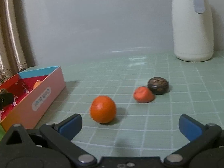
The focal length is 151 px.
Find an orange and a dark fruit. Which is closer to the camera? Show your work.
Orange: pixel (102, 109), depth ≈ 20.5 cm
Dark fruit: pixel (158, 85), depth ≈ 26.9 cm
Compare the depths: 20.5 < 26.9
Closer to the camera: orange
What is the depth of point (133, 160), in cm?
5.6
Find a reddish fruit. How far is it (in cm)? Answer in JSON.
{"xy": [144, 94], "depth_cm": 25.0}
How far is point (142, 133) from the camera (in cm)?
19.1
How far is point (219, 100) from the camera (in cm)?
22.5
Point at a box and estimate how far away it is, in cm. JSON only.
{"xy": [42, 100], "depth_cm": 25.8}
